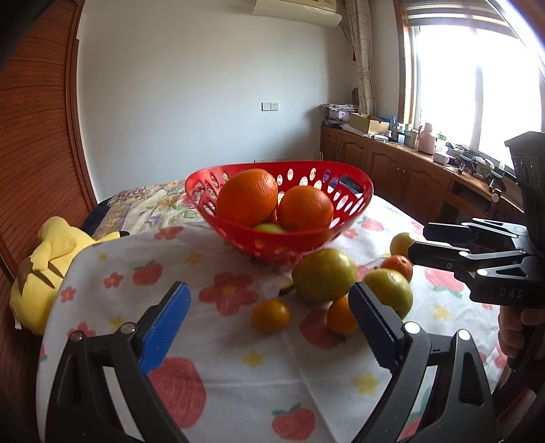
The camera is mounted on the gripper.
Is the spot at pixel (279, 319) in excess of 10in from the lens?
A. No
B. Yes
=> A. No
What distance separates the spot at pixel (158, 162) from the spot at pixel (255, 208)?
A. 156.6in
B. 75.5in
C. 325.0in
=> B. 75.5in
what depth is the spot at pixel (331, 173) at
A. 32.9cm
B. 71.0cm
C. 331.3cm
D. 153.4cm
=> A. 32.9cm
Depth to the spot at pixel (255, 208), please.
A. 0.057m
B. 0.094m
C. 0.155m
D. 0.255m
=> D. 0.255m
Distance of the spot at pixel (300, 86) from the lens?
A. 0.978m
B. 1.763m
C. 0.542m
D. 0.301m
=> B. 1.763m
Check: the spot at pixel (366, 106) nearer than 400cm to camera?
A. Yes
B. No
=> A. Yes
